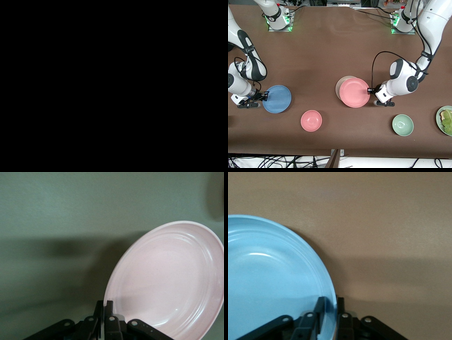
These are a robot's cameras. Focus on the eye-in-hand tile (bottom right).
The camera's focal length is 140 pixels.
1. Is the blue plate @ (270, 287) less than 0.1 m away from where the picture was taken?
no
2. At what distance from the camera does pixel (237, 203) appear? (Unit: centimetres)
Its depth is about 16.0 cm.
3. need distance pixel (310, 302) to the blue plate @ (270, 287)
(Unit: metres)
Around 0.051 m.
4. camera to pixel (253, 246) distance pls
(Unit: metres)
Maybe 0.155 m.
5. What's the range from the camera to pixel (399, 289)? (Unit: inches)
Pixel (399, 289) sits about 6.6 in away.
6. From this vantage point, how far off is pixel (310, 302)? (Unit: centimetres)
16.2 cm.
